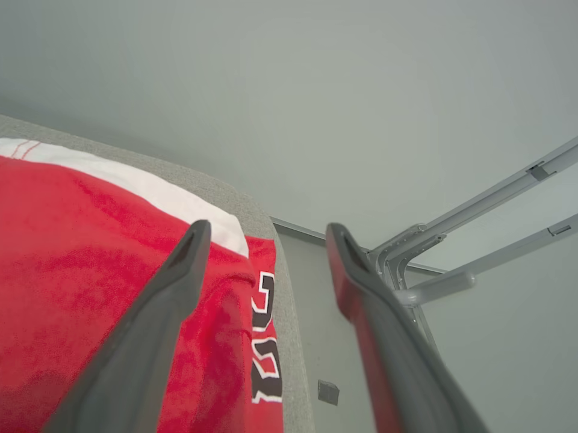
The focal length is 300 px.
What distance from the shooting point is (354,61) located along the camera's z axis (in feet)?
1.471

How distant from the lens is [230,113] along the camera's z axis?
0.487 meters

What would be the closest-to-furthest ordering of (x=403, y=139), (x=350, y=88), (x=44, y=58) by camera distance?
(x=44, y=58) → (x=350, y=88) → (x=403, y=139)

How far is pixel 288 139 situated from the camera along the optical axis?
54.9 cm

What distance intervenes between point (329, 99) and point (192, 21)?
23.7cm

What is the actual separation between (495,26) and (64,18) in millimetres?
560

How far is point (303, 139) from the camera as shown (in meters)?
0.557

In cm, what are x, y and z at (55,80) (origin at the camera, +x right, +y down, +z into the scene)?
(-33.4, -19.6, 39.1)

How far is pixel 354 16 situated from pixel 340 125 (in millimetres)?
179

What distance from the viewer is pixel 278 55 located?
42.1 cm

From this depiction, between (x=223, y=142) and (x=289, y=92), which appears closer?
(x=289, y=92)

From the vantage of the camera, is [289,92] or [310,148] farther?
[310,148]

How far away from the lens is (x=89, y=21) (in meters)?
0.342

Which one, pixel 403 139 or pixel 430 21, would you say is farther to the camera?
pixel 403 139

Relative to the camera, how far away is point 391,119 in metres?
0.537

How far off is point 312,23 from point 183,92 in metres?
0.212

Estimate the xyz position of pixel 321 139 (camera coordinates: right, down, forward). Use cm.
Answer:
(6.0, -14.7, 56.3)

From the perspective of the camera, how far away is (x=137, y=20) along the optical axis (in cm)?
35.1

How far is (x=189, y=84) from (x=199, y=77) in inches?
0.76

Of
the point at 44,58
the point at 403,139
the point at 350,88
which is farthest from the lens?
the point at 403,139

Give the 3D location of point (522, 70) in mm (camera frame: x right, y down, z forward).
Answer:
(349, -220, 445)

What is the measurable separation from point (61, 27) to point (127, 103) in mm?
122

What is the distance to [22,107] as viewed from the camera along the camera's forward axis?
414 millimetres
